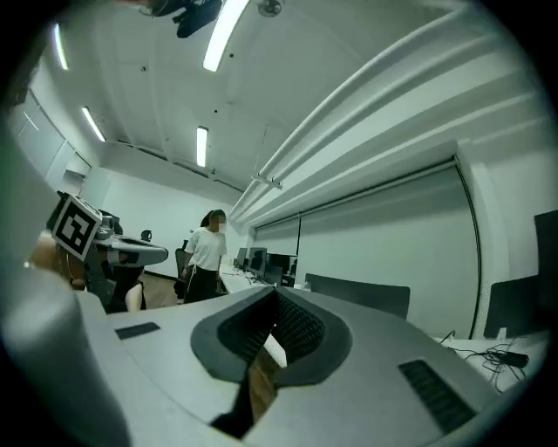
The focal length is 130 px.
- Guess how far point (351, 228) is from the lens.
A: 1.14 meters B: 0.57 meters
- A
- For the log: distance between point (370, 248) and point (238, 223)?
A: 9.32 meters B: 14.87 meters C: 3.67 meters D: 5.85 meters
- C
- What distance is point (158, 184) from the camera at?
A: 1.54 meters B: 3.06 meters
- B
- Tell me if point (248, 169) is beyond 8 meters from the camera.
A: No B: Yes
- A
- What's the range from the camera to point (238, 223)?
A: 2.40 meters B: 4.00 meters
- B
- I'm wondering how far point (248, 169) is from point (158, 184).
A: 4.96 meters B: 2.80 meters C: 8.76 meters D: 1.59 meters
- B
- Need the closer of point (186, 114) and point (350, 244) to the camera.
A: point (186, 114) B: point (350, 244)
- B
